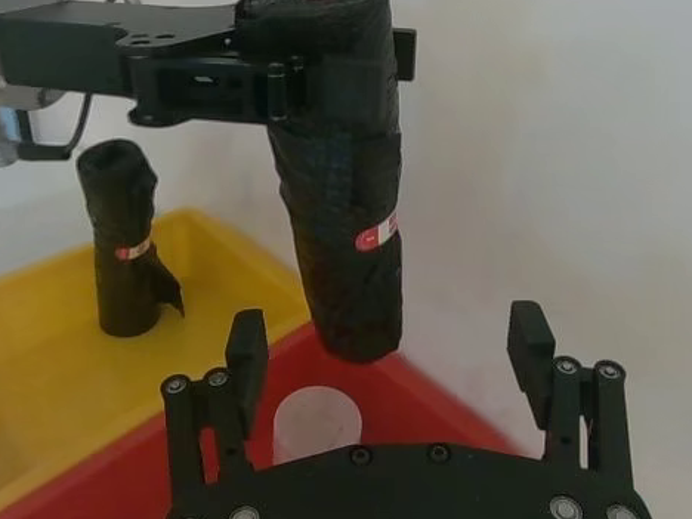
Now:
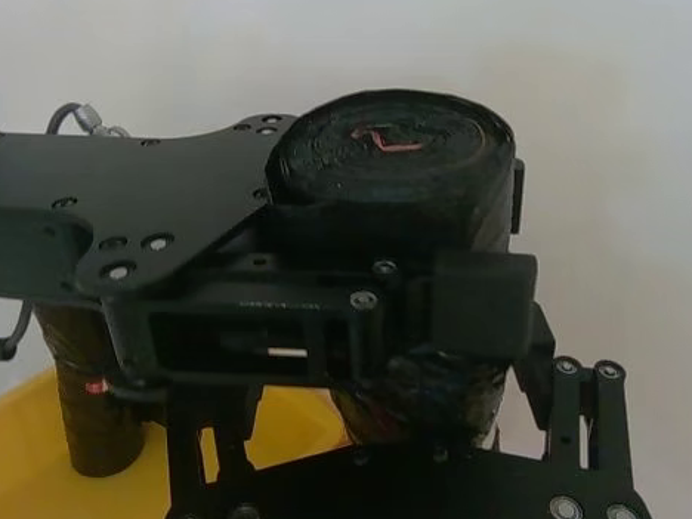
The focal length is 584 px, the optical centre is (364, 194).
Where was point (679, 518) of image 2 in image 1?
hidden
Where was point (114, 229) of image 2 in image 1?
[144, 32]
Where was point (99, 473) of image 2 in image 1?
[121, 334]
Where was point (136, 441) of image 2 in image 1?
[153, 313]
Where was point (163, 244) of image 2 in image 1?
[168, 38]
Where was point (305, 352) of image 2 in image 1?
[242, 97]
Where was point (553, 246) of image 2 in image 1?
[483, 139]
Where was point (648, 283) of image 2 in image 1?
[547, 165]
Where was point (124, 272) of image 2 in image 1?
[143, 45]
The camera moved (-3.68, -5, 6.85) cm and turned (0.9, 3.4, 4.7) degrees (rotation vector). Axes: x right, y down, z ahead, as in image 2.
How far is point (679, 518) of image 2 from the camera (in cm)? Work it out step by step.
Match in image 1: hidden, so can't triangulate
Estimated depth ≈ 24.5 cm
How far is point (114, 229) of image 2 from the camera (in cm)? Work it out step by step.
Match in image 1: (144, 32)
Lens distortion: small
Corrected for the turn = (144, 32) rotated by (-0.9, -3.4, -4.7) degrees = (92, 58)
Disparity in y = 58 - 229 = -171 px
Pixels from centre = 58 - 194 = -136 px
Depth = (focal length × move down - pixels from centre × move ahead) / disparity = (584 × (-5) - (-136) × 6.85) / (-171) = (-2920 - (-931.6)) / (-171) = -1988.4 / (-171) = 11.6 cm
